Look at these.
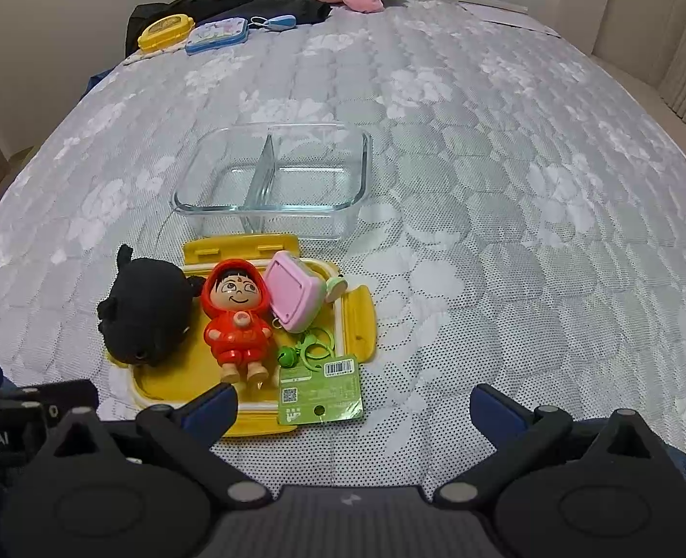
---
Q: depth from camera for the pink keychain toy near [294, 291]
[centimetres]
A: around 25.7 centimeters
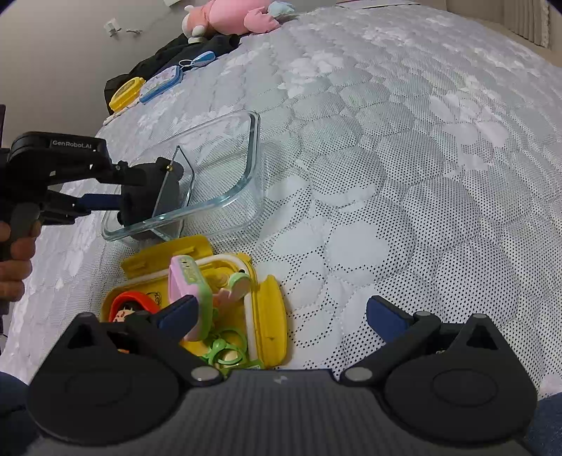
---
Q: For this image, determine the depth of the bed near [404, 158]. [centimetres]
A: around 22.1 centimeters
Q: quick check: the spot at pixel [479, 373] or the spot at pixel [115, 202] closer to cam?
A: the spot at pixel [479, 373]
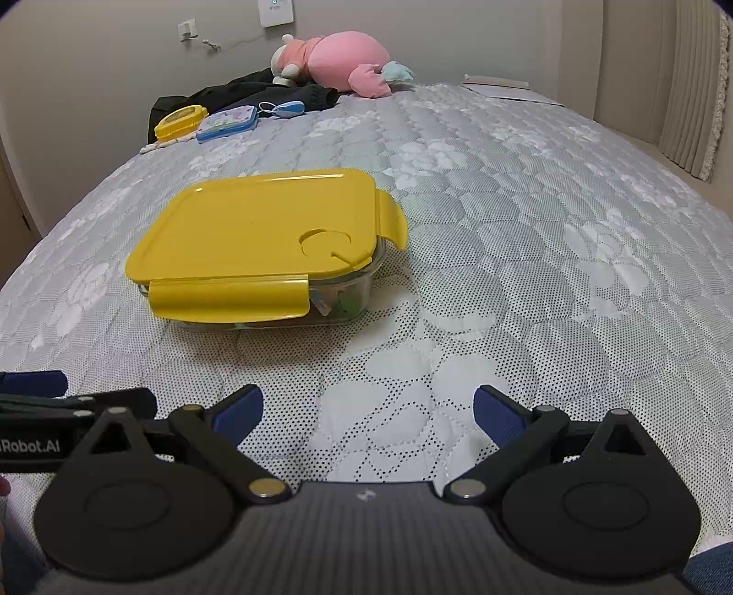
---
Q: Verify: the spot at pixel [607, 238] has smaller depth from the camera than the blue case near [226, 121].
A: yep
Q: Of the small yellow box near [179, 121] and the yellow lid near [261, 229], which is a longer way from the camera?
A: the small yellow box
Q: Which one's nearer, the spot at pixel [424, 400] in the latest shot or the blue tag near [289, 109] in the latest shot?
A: the spot at pixel [424, 400] in the latest shot
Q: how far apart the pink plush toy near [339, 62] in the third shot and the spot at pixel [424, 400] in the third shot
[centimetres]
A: around 100.4 centimeters
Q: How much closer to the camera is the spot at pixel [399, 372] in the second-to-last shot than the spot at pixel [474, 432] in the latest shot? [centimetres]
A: 12.6 centimeters
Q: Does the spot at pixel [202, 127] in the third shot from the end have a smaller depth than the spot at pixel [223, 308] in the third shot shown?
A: nope
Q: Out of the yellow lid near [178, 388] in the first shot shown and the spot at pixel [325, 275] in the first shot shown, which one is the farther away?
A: the spot at pixel [325, 275] in the first shot shown
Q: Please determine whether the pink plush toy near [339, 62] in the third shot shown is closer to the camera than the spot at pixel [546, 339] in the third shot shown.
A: nope
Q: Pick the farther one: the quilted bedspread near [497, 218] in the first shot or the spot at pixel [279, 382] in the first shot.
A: the quilted bedspread near [497, 218] in the first shot
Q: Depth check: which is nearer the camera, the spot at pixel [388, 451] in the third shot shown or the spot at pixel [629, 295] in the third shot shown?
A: the spot at pixel [388, 451] in the third shot shown
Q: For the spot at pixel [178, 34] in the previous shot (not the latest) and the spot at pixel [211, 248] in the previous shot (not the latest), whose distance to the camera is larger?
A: the spot at pixel [178, 34] in the previous shot (not the latest)
